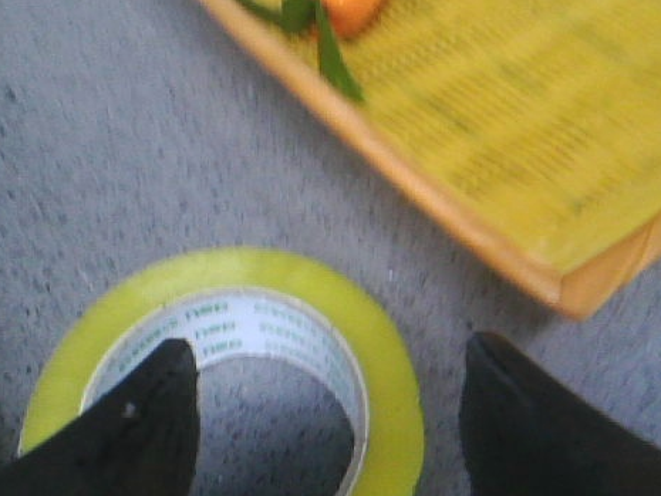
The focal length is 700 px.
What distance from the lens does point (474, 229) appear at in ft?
0.684

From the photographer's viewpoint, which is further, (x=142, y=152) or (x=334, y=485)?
(x=142, y=152)

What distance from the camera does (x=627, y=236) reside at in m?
0.204

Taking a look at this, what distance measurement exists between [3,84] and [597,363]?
28.7 cm

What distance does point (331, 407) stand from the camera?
0.808 feet

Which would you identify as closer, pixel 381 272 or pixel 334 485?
pixel 334 485

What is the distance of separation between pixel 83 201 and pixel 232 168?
64 millimetres

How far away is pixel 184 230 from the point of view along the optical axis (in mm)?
284

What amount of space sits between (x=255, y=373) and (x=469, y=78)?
0.165 m

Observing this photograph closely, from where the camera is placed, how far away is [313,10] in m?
0.307

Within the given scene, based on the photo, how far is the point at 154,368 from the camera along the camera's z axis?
3.80 inches

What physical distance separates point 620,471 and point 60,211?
263 mm

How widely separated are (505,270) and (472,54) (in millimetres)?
157

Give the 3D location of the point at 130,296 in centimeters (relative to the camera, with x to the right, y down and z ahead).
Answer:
(-6.2, 1.5, 21.9)

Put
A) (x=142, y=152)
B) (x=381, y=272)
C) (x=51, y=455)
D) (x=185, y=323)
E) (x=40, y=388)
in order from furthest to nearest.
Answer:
(x=142, y=152) → (x=381, y=272) → (x=185, y=323) → (x=40, y=388) → (x=51, y=455)

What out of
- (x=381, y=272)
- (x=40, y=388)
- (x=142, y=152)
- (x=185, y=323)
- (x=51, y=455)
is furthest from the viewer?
(x=142, y=152)

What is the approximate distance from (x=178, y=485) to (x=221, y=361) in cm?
15.2

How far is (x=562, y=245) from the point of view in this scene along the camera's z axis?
9.27 inches

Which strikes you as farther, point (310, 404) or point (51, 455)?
point (310, 404)

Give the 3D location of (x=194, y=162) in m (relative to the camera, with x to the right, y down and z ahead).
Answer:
(-0.059, -0.037, 0.302)

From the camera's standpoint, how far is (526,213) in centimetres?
27.2

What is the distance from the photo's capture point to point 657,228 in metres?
0.204

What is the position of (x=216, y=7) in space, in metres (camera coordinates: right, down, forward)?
(-0.043, -0.091, 0.263)
